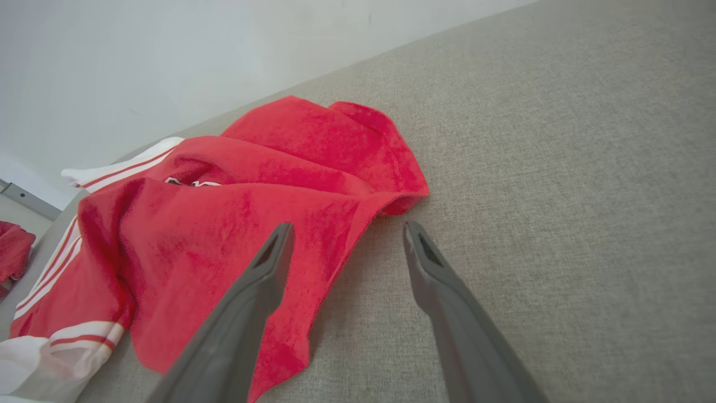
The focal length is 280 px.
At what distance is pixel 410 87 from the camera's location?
0.228 metres

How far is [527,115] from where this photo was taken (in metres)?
0.163

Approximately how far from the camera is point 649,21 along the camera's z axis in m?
0.179

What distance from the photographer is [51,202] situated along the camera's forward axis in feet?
2.743

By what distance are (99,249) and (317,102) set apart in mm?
213

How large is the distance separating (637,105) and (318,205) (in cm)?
17.7

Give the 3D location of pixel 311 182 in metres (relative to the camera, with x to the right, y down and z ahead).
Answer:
(-0.028, -0.010, 0.162)

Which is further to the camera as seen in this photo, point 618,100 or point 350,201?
point 618,100

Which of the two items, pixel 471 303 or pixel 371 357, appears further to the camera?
pixel 371 357

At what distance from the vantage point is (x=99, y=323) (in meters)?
0.172

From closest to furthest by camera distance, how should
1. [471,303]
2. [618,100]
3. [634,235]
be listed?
[471,303] → [634,235] → [618,100]

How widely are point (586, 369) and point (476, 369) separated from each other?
0.064 metres

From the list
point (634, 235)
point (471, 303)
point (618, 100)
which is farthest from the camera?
point (618, 100)

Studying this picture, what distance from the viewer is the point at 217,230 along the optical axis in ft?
0.497

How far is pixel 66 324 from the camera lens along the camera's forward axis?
179 mm

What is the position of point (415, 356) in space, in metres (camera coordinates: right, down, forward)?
(0.024, 0.066, 0.113)

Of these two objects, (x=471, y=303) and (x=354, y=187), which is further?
(x=354, y=187)

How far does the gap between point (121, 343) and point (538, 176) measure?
0.914 ft

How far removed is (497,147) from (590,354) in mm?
105

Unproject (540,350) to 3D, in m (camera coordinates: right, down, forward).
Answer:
(0.067, 0.056, 0.099)

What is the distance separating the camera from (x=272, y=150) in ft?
0.595

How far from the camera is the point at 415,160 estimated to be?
0.159 meters

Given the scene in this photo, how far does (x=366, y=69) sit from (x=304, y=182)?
0.621ft
